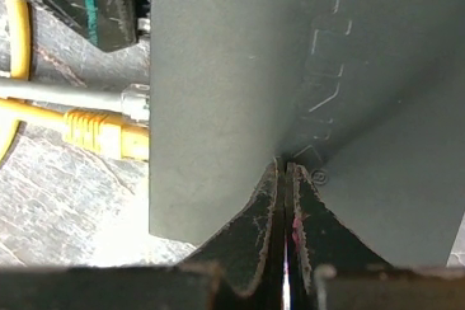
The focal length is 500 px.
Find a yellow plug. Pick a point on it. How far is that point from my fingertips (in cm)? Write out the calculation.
Where the fingertips would meet: at (287, 177), depth: about 14.9 cm
Yellow plug: at (102, 132), depth: about 16.6 cm
Ahead = object depth - fingertip depth = 16.6 - 14.9 = 1.7 cm
Right of the fingertips: about -6.2 cm
Down from the fingertips: about -1.2 cm
Total distance = sqrt(ahead^2 + right^2 + down^2) = sqrt(1.7^2 + (-6.2)^2 + (-1.2)^2) = 6.5 cm
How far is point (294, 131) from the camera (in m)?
0.145
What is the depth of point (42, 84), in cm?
17.9
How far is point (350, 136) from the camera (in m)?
0.144
